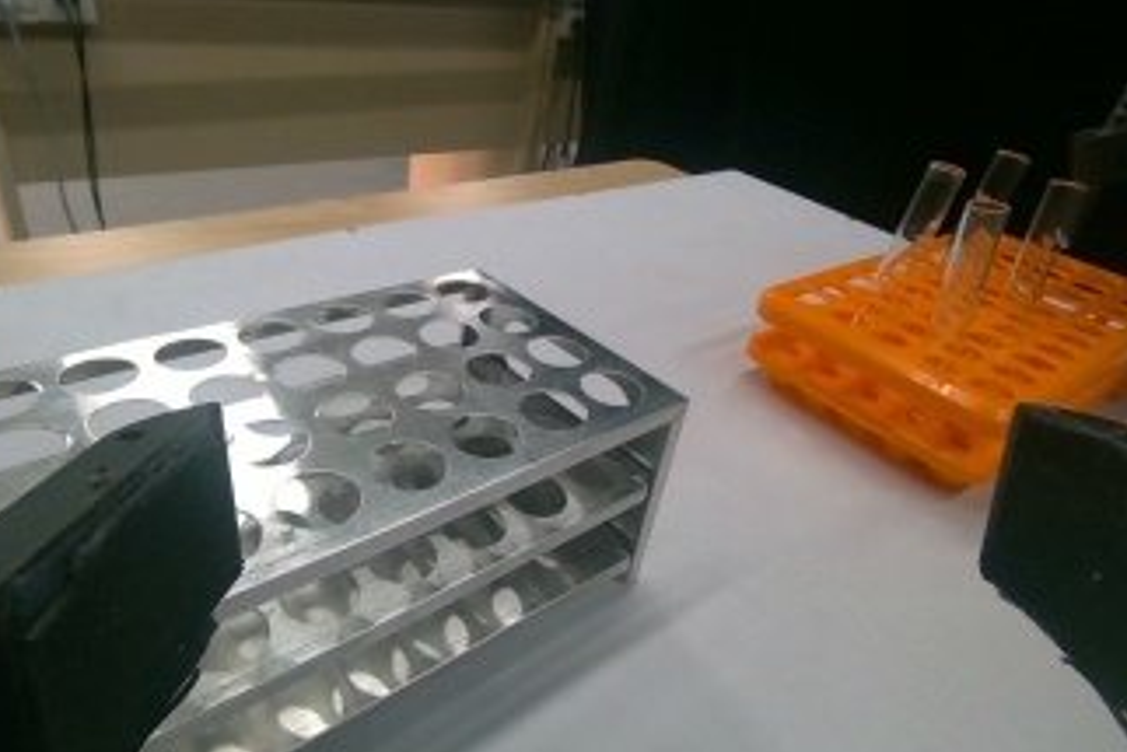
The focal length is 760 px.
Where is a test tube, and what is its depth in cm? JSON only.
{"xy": [985, 215], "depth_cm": 28.2}
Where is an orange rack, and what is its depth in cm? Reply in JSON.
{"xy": [918, 389], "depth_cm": 31.0}
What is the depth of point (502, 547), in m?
0.201
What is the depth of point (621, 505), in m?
0.227
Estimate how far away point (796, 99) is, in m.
1.307
